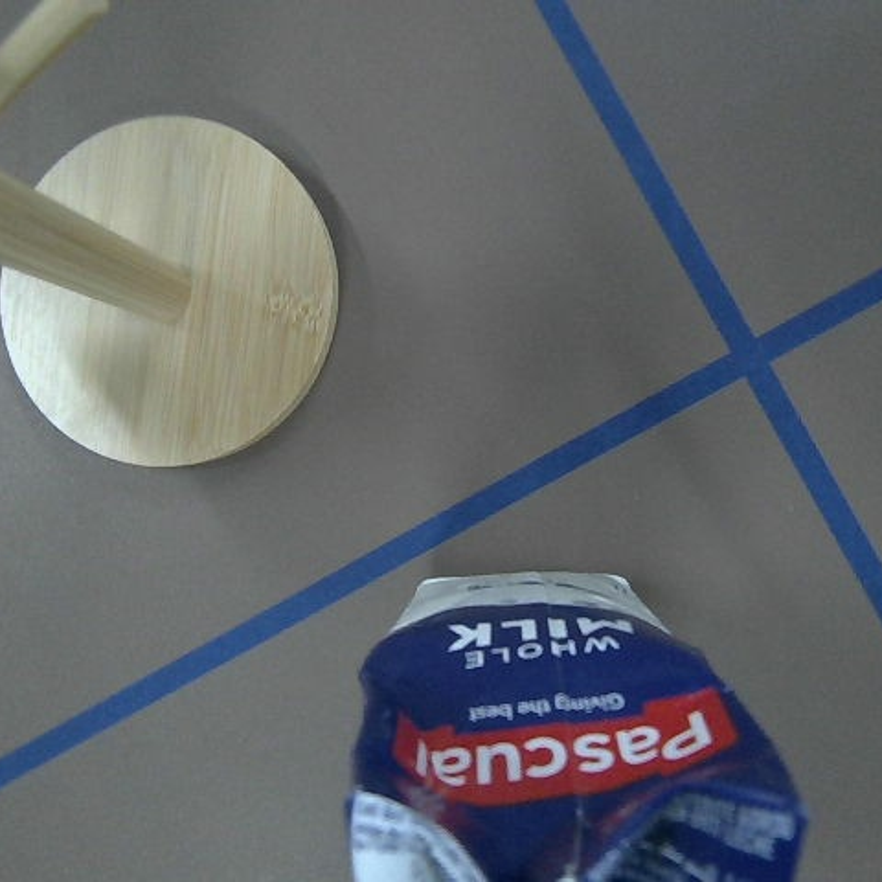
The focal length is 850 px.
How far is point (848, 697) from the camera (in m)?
0.31
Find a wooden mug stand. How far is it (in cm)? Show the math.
Location: (168, 289)
Endpoints: (6, 339), (249, 140)
Apparent span = √((249 - 6)² + (339 - 140)²) = 314 px
Actual span ≈ 11.8 cm
Distance = focal length × actual span / apparent span = 850 × 11.8 / 314 = 31.9 cm
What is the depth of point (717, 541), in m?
0.31
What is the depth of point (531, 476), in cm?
31.5
